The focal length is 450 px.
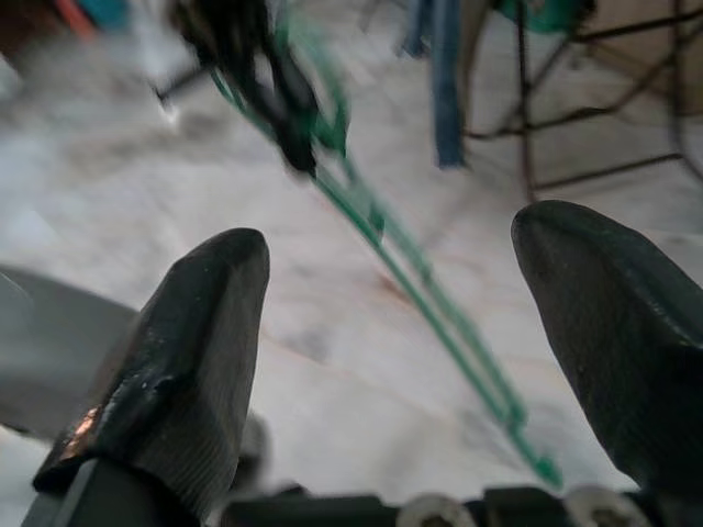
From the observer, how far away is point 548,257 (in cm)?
8.8

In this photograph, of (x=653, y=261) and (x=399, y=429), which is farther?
(x=399, y=429)

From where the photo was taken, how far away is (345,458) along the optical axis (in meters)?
0.831

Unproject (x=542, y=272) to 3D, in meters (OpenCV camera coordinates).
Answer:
(0.039, 0.003, 0.090)

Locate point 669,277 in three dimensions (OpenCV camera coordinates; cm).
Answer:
(4.7, 0.3, 6.5)

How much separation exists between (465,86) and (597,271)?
0.896 meters

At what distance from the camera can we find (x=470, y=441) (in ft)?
2.722

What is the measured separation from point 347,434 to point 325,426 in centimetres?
4.7

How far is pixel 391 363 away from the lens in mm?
951

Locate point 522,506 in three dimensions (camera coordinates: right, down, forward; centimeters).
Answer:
(2.5, 3.7, 6.4)

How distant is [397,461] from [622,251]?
841 millimetres

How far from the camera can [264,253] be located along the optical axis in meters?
0.095

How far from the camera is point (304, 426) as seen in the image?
0.878 metres

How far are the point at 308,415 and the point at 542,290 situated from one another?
871mm

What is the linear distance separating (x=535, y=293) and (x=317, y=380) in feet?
2.932

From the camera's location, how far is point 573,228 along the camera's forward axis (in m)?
0.083

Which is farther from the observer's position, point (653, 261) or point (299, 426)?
point (299, 426)

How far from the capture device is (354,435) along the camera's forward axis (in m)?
0.858

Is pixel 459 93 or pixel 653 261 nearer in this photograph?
pixel 653 261

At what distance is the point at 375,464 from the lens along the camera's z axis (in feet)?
2.690

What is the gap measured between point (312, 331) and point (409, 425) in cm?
31.3
